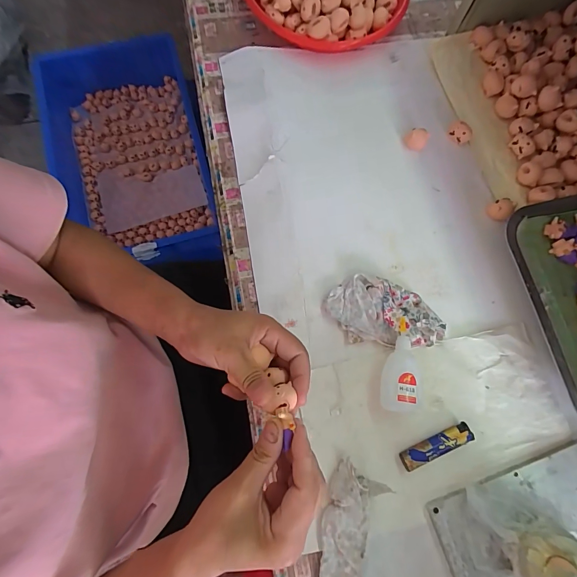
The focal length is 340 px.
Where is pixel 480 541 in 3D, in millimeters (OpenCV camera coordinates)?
(194, 255, 340)

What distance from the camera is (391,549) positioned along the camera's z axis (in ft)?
1.131

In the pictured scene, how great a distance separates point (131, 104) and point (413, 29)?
2.949 ft

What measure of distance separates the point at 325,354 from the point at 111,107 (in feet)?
3.713

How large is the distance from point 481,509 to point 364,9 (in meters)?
0.628

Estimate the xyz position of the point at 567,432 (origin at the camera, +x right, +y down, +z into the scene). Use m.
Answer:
(0.313, 0.162, 0.377)

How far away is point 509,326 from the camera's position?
1.316ft

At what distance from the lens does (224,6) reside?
493mm

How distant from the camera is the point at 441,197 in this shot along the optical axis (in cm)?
44.0

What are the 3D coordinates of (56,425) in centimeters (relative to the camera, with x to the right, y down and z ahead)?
(-18.9, 11.2, 27.5)

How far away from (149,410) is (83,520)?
110 mm

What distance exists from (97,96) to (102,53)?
0.125 meters

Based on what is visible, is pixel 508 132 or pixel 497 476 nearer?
pixel 497 476

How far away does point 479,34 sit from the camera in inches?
18.62

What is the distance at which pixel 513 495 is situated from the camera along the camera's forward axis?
0.347 m

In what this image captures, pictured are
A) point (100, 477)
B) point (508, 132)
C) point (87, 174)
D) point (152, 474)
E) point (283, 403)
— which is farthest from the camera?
point (87, 174)

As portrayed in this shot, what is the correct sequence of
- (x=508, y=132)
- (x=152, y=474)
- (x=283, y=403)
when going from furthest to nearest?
1. (x=508, y=132)
2. (x=152, y=474)
3. (x=283, y=403)

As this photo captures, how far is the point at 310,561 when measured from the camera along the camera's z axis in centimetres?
34.0

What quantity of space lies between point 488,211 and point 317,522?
1.369 feet

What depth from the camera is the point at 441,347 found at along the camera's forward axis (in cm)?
39.5

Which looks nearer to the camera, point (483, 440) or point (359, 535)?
point (359, 535)

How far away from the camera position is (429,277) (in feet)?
1.371

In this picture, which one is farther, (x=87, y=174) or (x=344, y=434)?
(x=87, y=174)
